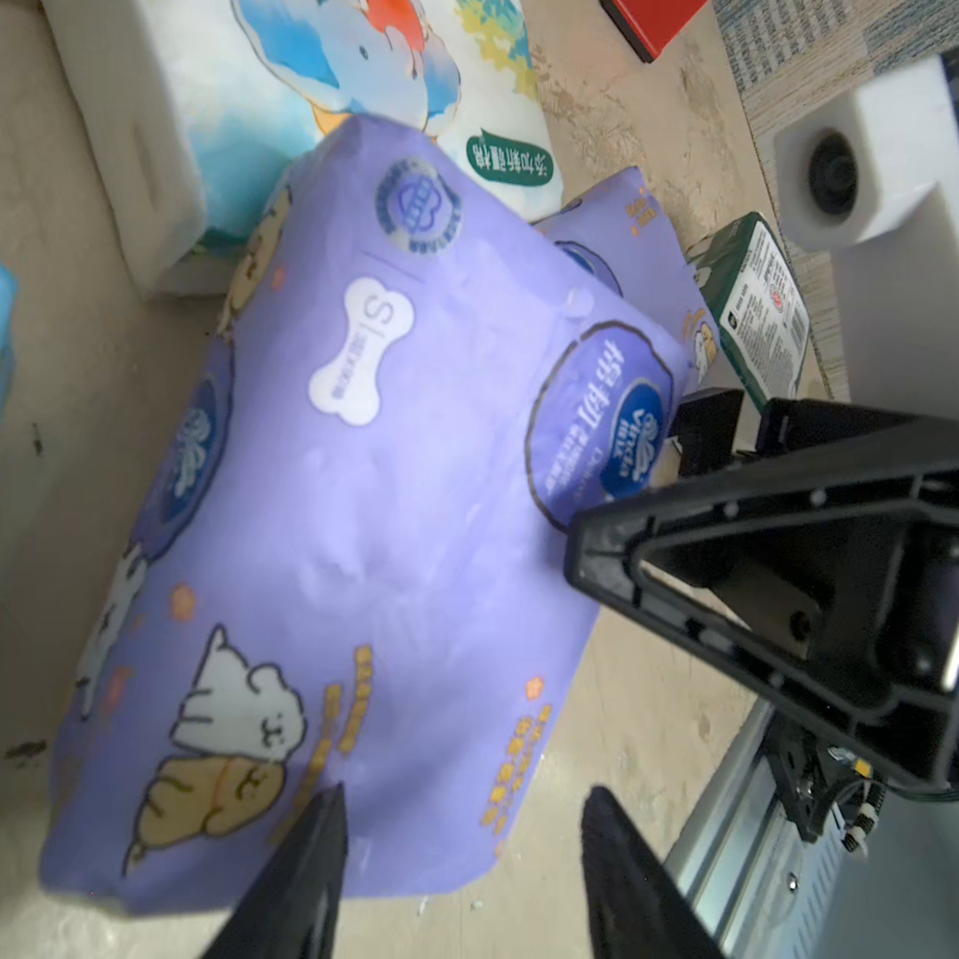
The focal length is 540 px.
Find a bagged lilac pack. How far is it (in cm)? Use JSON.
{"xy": [344, 624], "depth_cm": 9.3}
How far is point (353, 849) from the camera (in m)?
0.101
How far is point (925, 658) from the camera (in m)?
0.103
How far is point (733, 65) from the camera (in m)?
0.459
